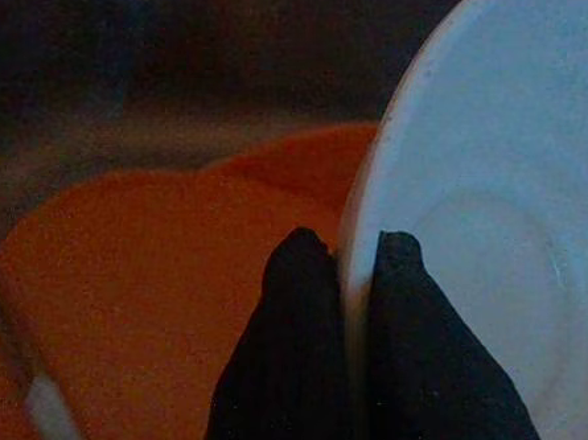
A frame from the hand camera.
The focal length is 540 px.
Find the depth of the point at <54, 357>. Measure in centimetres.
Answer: 22.7 centimetres
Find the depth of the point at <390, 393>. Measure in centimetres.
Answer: 6.5 centimetres
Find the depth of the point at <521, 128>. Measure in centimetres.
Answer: 13.5 centimetres
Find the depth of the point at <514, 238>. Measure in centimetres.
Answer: 14.3 centimetres
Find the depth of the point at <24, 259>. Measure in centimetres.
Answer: 24.4 centimetres
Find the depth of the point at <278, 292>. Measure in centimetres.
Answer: 7.4 centimetres
